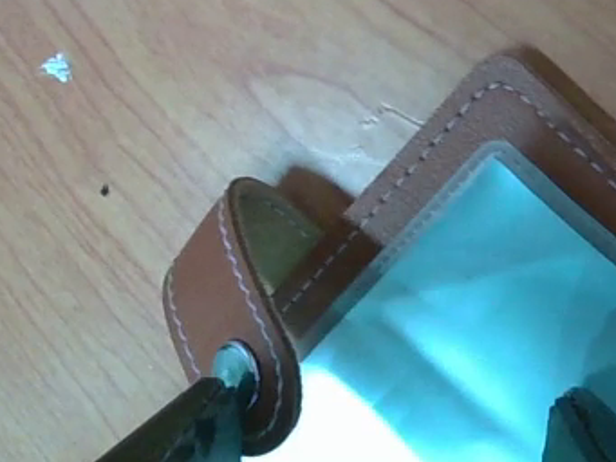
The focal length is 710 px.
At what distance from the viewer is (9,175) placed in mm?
154

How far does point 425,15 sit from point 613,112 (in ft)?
0.098

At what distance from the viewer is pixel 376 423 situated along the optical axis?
11.6 cm

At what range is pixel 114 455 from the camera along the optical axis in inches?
2.82

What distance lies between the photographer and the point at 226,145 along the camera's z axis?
0.122 metres

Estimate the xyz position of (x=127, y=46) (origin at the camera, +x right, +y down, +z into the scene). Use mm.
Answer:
(-32, -34, 130)

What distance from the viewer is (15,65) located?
0.146 meters

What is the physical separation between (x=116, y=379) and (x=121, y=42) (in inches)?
2.63

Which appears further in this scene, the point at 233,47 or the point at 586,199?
the point at 233,47

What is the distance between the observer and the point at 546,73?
0.092m

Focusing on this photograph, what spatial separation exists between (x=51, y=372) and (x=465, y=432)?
0.307 ft

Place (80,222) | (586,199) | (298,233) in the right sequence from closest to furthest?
(586,199) → (298,233) → (80,222)

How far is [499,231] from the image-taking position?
0.317ft

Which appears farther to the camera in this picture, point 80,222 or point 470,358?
point 80,222

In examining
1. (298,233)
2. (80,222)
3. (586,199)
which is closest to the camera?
(586,199)

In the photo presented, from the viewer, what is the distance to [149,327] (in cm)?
14.2

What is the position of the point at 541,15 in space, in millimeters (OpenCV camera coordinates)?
(31, -29, 90)

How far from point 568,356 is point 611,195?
0.024 m

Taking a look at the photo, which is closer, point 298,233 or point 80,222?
point 298,233

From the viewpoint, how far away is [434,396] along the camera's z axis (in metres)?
0.109

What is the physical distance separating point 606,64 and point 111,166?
0.091m

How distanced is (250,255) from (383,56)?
0.115ft

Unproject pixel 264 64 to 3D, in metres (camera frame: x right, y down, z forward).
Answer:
(-0.007, -0.027, 0.115)
